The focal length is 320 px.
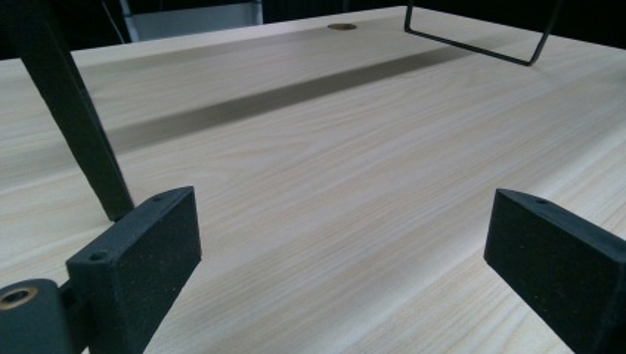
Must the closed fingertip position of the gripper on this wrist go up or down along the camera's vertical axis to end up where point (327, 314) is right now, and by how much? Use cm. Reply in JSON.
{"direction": "down", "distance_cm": 5.0}

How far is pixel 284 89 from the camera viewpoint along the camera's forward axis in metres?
0.33

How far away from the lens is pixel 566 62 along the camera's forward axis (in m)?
0.43

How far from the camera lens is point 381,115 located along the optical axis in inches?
11.29

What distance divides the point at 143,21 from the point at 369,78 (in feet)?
5.62

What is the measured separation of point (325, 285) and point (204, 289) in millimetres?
54

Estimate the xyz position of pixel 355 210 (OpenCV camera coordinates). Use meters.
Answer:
(0.024, 0.019, 0.185)

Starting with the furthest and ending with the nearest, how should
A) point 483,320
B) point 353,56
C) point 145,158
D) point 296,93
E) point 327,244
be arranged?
1. point 353,56
2. point 296,93
3. point 145,158
4. point 327,244
5. point 483,320

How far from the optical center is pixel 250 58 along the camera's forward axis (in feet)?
1.38

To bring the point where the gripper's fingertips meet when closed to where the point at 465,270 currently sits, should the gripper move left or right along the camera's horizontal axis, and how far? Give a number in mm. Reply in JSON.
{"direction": "right", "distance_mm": 63}

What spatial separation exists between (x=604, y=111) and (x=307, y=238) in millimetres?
327

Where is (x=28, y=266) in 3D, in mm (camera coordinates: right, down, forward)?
(-135, 42, 151)

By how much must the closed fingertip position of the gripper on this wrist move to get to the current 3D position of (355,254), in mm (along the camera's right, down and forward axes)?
(11, 31, 46)

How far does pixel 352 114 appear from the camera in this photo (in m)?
0.29

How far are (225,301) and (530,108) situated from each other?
1.064 ft

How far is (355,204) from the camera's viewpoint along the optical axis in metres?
0.19

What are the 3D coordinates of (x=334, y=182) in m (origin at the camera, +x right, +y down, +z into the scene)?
(0.014, 0.003, 0.207)

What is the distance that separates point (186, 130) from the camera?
259 millimetres

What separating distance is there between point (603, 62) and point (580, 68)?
0.178ft

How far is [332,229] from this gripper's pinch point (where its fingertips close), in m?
0.06

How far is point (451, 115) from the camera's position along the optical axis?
0.954ft

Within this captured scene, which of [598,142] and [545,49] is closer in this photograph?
[598,142]

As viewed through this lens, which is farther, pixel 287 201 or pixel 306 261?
pixel 287 201

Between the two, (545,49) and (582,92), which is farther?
(545,49)

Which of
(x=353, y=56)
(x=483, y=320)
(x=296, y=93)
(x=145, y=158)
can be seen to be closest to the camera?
(x=483, y=320)

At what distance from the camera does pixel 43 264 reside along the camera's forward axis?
152 mm

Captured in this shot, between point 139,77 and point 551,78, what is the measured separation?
18.74 inches
